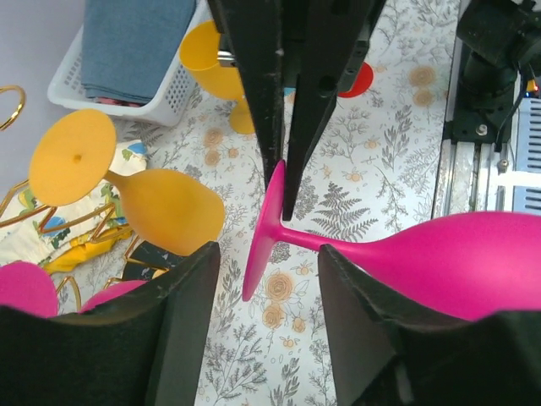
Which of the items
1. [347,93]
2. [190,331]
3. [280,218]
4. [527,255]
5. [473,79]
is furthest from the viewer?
[347,93]

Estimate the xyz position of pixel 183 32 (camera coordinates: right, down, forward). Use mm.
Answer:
(-171, -337, 628)

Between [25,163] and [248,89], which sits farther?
[25,163]

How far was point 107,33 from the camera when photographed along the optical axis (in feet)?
1.968

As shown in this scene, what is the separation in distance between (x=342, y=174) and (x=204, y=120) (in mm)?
276

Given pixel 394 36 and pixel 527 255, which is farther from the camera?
pixel 394 36

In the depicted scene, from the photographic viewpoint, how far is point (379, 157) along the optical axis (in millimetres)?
481

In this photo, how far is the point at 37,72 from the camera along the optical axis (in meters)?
0.636

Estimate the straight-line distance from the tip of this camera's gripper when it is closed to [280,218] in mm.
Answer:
27

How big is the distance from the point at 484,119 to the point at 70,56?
0.717 metres

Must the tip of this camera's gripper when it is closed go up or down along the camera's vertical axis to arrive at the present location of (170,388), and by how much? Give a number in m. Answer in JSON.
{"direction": "down", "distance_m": 0.025}

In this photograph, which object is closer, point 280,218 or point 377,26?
point 280,218

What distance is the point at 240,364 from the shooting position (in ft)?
1.450

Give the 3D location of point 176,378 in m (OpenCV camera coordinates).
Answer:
(-0.024, 0.043, 0.082)

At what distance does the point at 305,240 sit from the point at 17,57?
0.717 metres

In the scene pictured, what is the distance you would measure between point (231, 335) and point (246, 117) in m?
0.352

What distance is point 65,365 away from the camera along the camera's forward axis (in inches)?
1.73

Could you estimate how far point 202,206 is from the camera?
327 millimetres

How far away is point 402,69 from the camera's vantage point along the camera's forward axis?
20.37 inches

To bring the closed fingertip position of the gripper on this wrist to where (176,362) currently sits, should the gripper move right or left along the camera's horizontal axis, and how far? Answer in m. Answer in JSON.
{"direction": "left", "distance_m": 0.020}

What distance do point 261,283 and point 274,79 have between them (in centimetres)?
37.6

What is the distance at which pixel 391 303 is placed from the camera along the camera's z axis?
80 mm

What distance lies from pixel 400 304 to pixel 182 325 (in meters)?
0.056

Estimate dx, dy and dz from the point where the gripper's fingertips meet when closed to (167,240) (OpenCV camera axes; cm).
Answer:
(-9.8, 1.3, 16.9)

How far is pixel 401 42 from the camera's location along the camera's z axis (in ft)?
1.753

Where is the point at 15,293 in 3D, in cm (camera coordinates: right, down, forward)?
(-15.9, 5.3, 20.1)

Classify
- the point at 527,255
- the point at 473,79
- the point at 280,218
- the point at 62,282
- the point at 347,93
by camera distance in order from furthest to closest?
1. the point at 62,282
2. the point at 347,93
3. the point at 473,79
4. the point at 280,218
5. the point at 527,255
